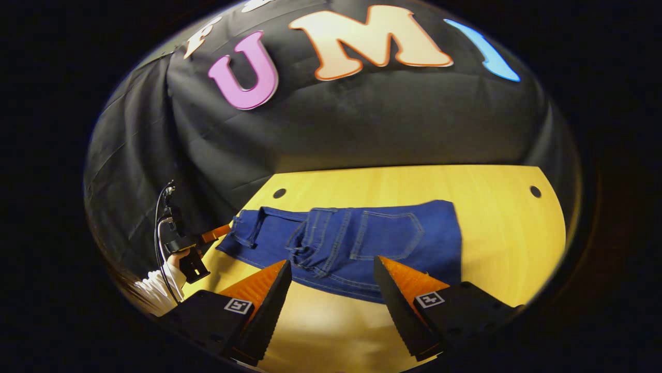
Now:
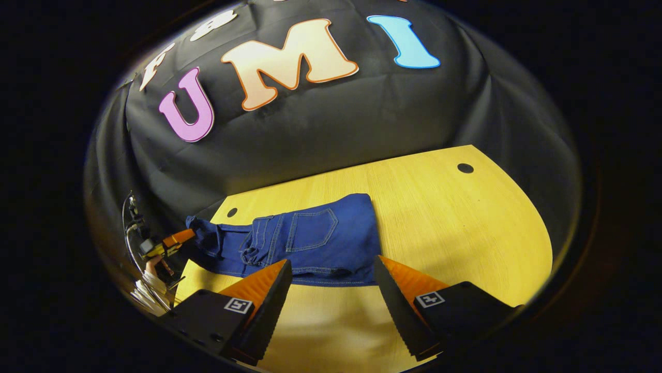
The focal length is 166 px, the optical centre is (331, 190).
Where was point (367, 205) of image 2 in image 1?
[453, 217]
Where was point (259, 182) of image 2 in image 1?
[319, 166]
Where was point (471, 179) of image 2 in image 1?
[539, 205]
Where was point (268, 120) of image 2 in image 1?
[344, 95]
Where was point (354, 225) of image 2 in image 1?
[442, 239]
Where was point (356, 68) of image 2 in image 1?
[449, 61]
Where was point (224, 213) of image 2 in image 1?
[270, 192]
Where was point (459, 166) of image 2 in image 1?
[531, 188]
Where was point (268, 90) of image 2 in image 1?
[350, 61]
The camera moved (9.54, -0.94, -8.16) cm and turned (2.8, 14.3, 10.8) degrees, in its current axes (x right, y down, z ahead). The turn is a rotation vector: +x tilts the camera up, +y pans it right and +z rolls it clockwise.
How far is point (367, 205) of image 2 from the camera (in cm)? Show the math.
Same point in image 1: (453, 217)
Lens distortion: too large to triangulate
Depth ≈ 39.6 cm
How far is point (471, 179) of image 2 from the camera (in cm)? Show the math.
Same point in image 1: (539, 205)
Lens distortion: too large to triangulate
Depth ≈ 37.2 cm
